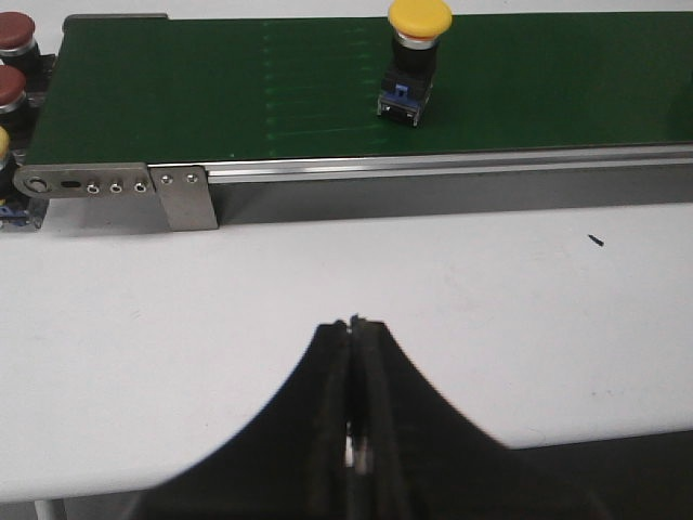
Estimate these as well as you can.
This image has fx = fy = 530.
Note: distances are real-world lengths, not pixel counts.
As the crow flies, the spot at pixel (455, 190) to the spot at pixel (89, 245) is 27.7 centimetres.
As the crow flies, the spot at pixel (432, 288) to the spot at pixel (460, 228) is 5.9 centimetres.
As the crow flies, the spot at pixel (563, 371) to the spot at pixel (318, 51) is 28.4 centimetres.
